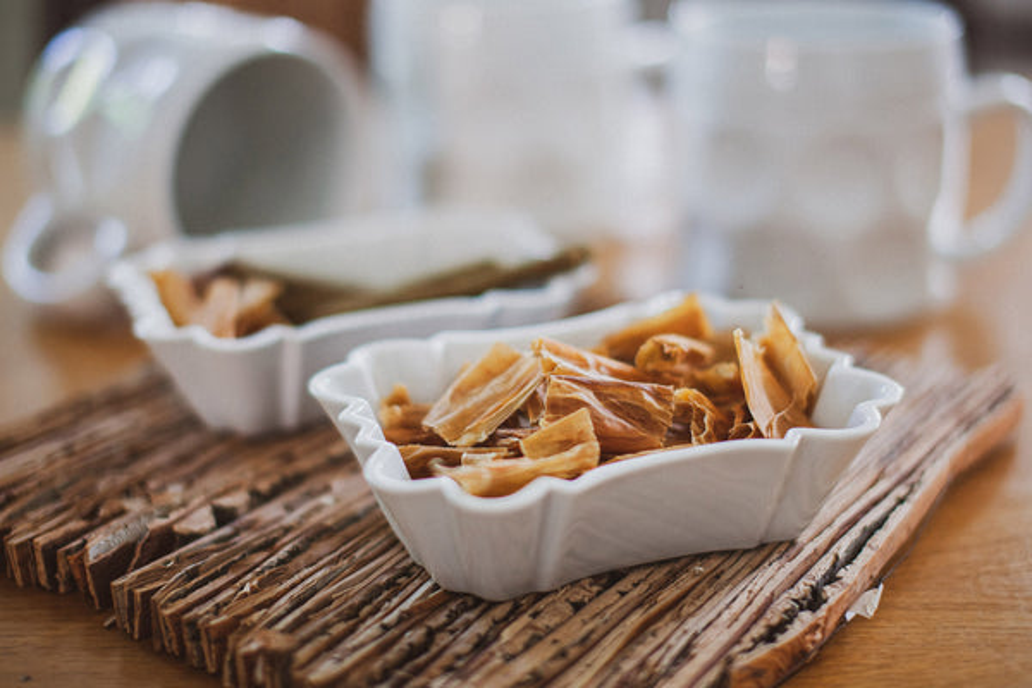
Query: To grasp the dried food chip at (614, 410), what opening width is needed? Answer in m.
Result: 0.022
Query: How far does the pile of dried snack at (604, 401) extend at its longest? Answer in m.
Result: 0.132
